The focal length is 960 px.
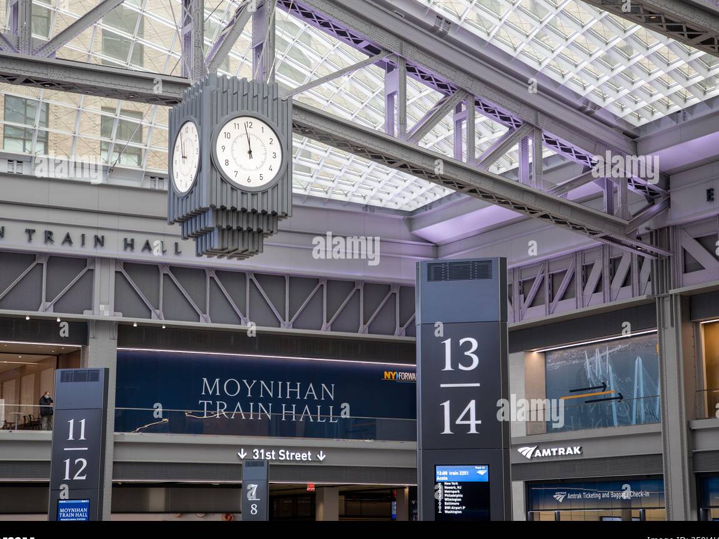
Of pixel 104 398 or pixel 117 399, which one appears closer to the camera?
pixel 104 398

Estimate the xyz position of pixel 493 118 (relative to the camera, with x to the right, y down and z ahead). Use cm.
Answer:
(389, -437, 2783)

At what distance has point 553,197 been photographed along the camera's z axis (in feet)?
86.2

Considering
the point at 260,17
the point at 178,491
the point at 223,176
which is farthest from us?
the point at 178,491

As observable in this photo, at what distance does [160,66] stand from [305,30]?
18.3 feet

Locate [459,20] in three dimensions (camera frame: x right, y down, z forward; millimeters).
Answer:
(2956, -7357, 28470)

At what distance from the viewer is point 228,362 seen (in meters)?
40.1

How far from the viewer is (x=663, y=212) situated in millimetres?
31834

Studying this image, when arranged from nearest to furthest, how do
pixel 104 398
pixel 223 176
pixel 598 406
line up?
pixel 223 176
pixel 104 398
pixel 598 406

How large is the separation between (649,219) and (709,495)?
352 inches

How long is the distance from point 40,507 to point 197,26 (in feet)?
85.0

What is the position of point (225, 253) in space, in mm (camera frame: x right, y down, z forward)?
(-2463, -288, 17627)

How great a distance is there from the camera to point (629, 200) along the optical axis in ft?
107

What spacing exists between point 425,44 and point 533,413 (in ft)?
55.6

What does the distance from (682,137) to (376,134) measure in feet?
37.7

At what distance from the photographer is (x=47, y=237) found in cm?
3538

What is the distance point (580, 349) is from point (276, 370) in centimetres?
1272

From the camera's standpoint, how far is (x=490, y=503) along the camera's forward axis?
16639 mm

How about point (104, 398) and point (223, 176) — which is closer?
point (223, 176)

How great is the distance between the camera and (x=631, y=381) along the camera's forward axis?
34.4m

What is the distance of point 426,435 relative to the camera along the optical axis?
17368 mm

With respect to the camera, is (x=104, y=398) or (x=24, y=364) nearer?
(x=104, y=398)

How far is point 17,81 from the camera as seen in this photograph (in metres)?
19.1
